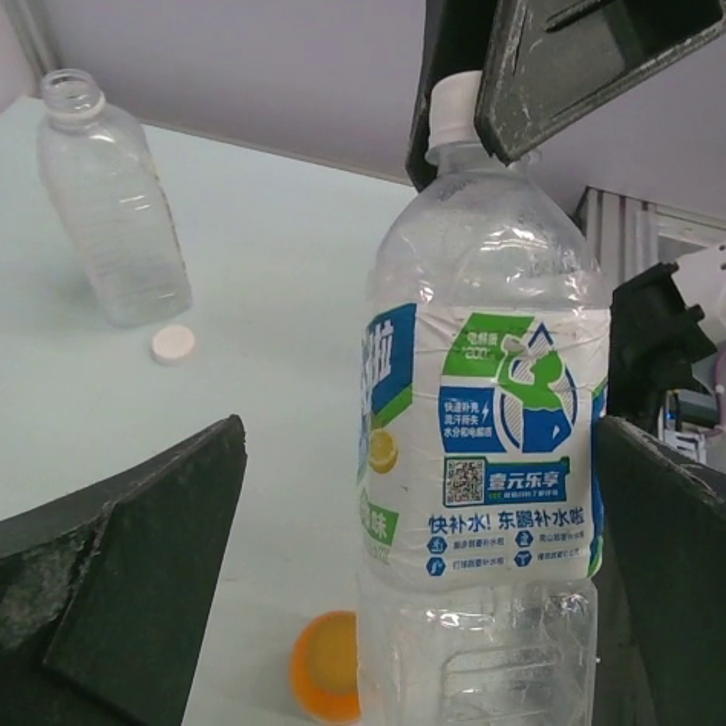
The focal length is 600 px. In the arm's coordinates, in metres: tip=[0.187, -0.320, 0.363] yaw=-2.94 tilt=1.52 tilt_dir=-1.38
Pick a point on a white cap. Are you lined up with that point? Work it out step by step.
White cap: pixel (455, 94)
Where the gripper would land if it went straight down: (417, 433)
Gap right in the picture ≈ 0.005 m
Gap up in the picture ≈ 0.075 m
Picture right, in the arm's axes = (cos(yaw), sin(yaw)) = (cos(-2.94), sin(-2.94)) = (-0.980, -0.200)
Picture up, in the arm's axes = (-sin(yaw), cos(yaw)) = (0.200, -0.980)
Move = gap right · picture right + gap up · picture up = 0.005 · (-0.980, -0.200) + 0.075 · (0.200, -0.980) = (0.010, -0.074) m
New position = tip + move = (0.187, -0.320) + (0.010, -0.074) = (0.197, -0.394) m
Length of the move = √(0.010² + (-0.074)²) = 0.075 m
Lined up (within 0.02 m)? 0.075 ≥ 0.02, so no
